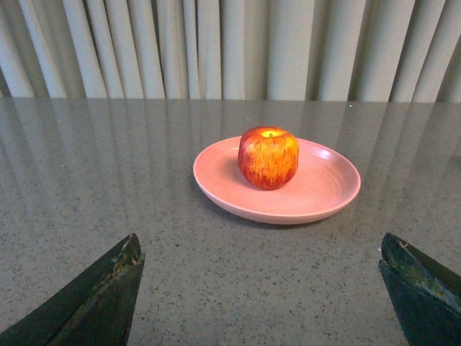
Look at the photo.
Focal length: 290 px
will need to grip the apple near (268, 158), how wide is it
6.7 centimetres
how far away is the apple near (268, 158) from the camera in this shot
30.5 centimetres
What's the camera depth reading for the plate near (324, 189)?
33.9 centimetres
